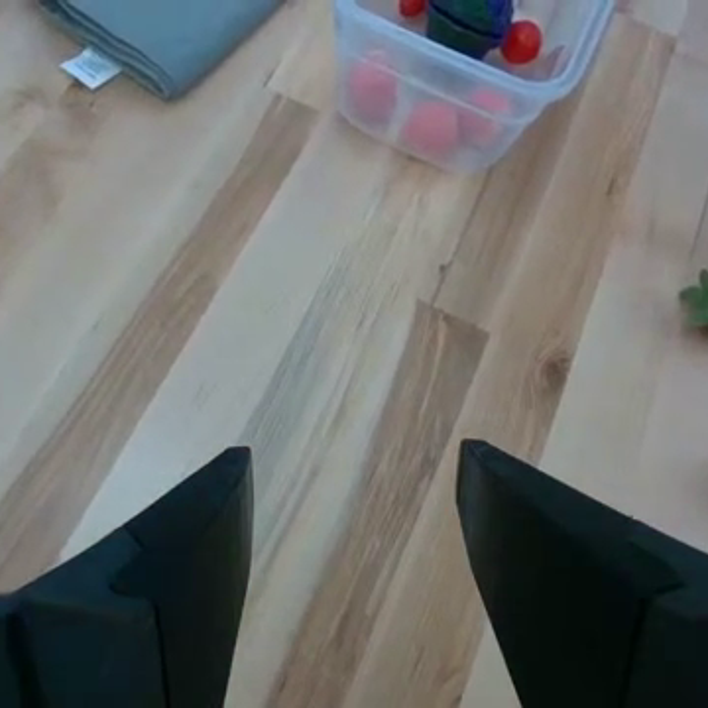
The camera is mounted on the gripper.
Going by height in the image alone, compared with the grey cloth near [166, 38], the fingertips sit lower.
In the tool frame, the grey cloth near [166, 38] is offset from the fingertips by 81 millimetres left, 103 millimetres up and 290 millimetres forward.
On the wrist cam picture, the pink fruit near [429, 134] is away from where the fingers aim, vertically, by 53 millimetres up.
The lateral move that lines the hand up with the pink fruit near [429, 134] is 59 millimetres right.
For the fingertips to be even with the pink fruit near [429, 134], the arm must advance 251 millimetres.
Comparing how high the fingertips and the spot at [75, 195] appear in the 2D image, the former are lower.
